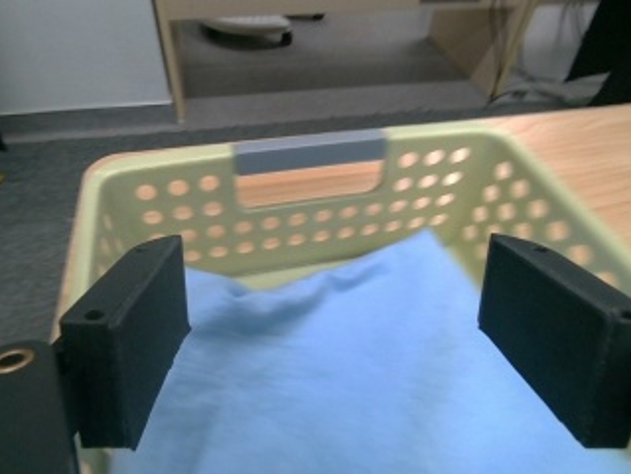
Query: How far is the folded light blue cloth at (344,366) from where the picture was taken? In inches, please. Round it. Number only.
Result: 7
Query: Is distance camera to pixel (549,198) smaller than 10 inches? True or false?
Result: true
Query: Is pixel (316,121) nearer the camera than pixel (555,34) is? True or false?
Result: true
Query: What is the range offset of pixel (578,83) behind the pale yellow perforated basket at (304,212)? In inches, please. Round it. Number only.
Result: 58
